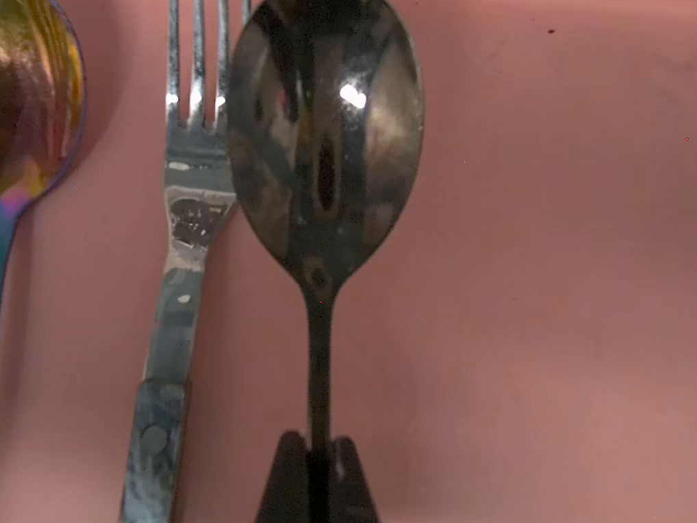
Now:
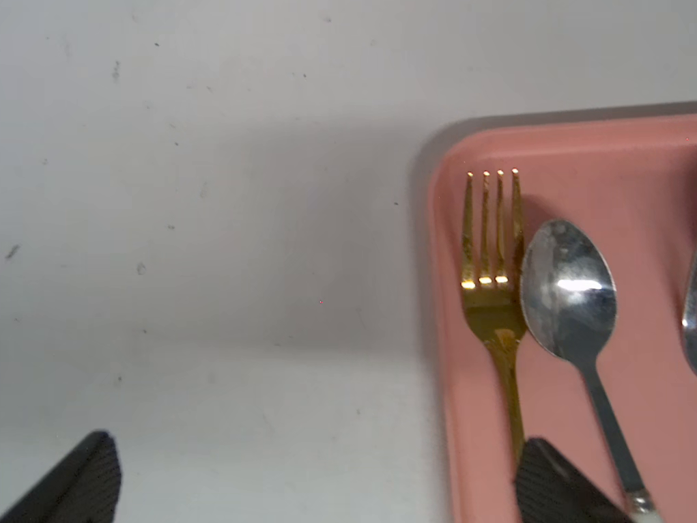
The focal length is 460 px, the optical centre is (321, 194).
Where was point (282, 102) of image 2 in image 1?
out of view
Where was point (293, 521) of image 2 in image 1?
out of view
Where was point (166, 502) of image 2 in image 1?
out of view
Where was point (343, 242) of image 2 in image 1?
out of view
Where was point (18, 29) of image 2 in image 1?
out of view
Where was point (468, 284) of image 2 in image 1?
out of view
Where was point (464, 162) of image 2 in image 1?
out of view
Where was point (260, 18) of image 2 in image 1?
out of view
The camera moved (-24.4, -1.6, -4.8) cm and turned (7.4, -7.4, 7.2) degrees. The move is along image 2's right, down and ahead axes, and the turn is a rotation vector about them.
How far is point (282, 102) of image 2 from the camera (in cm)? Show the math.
In image 1: out of view, so can't triangulate
Estimated depth ~ 24.0 cm
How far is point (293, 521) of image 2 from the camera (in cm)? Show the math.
In image 1: out of view, so can't triangulate
Estimated depth ~ 18.3 cm
